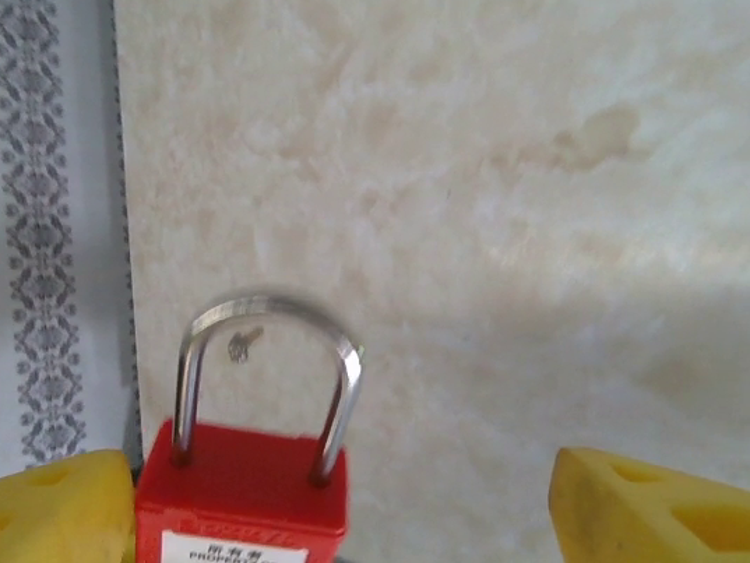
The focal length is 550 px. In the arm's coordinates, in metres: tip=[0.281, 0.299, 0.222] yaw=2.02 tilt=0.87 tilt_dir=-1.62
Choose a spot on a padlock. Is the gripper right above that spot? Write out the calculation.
Padlock: at (242, 509)
Where the gripper would land: (685, 322)
Gap right in the image: about -0.013 m
Gap up in the image: about -0.007 m
Image right, in the arm's axes = (cos(yaw), sin(yaw)) = (cos(2.02), sin(2.02)) = (-0.434, 0.901)
Image up, in the arm's axes = (-sin(yaw), cos(yaw)) = (-0.901, -0.434)
Move = gap right * image right + gap up * image up = -0.013 * (-0.434, 0.901) + (-0.007) * (-0.901, -0.434) = (0.012, -0.009) m
Goal = tip + move = (0.281, 0.299) + (0.012, -0.009) = (0.293, 0.290) m
Length of the move = sqrt(0.012^2 + (-0.009)^2) = 0.015 m
Lined up (within 0.02 m)? 0.015 < 0.02, so yes
